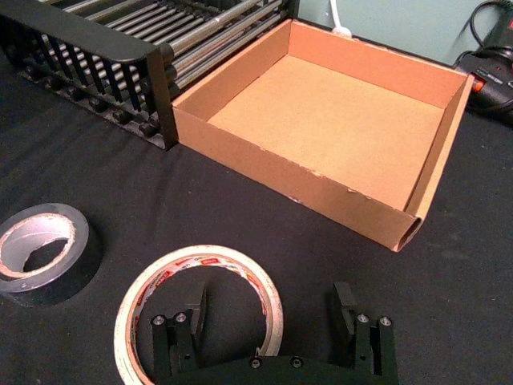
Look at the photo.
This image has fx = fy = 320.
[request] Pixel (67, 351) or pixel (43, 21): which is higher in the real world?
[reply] pixel (43, 21)
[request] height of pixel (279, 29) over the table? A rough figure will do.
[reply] roughly 39 mm
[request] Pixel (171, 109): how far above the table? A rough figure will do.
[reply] roughly 37 mm
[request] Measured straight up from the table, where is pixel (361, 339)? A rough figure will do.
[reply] roughly 54 mm
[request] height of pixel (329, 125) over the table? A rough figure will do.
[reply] roughly 0 mm
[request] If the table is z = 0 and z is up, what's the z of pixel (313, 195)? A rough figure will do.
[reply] roughly 16 mm
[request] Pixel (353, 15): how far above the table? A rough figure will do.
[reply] roughly 20 mm
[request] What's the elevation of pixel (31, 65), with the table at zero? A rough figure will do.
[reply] roughly 16 mm
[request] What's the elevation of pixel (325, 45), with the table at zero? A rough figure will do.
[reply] roughly 25 mm
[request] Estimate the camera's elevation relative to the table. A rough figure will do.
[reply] roughly 190 mm
